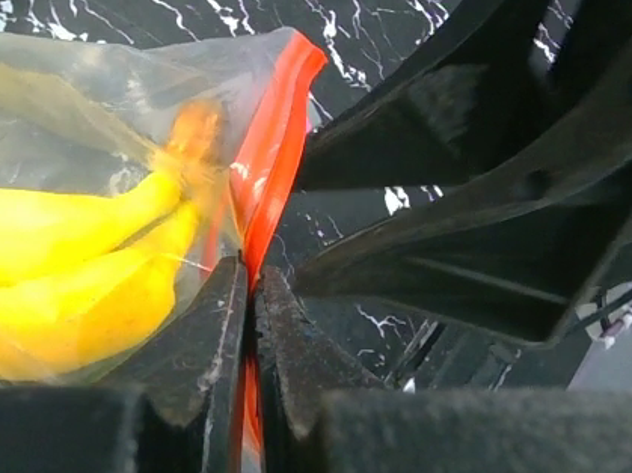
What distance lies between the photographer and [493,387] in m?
0.50

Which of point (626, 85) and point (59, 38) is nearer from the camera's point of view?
point (626, 85)

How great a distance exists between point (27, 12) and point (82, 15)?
0.03 m

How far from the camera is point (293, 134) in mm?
151

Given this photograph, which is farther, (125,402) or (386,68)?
(386,68)

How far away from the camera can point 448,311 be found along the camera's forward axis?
20.8cm

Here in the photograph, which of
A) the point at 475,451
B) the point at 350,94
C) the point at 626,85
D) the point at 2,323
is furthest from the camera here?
the point at 350,94

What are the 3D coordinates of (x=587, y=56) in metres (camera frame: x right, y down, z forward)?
(0.076, -0.051, 0.188)

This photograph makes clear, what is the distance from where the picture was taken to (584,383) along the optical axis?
57.0cm

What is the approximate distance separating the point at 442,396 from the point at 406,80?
0.19 m

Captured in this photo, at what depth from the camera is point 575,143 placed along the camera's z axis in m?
0.16

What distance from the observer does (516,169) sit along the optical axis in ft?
0.56

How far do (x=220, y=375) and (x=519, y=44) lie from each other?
15.8 cm

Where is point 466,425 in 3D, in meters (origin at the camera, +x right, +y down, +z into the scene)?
(0.008, 0.010, 0.034)

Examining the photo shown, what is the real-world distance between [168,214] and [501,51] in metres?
0.12

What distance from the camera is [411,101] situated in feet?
0.71

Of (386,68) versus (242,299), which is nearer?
(242,299)

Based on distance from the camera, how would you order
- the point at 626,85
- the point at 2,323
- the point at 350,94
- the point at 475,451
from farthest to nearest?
the point at 350,94
the point at 2,323
the point at 626,85
the point at 475,451

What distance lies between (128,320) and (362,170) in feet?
0.33

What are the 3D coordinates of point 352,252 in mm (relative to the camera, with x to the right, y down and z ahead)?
(10, 4, 194)

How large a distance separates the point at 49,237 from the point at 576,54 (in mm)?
162

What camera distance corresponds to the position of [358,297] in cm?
20.6

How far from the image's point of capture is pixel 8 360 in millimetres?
186
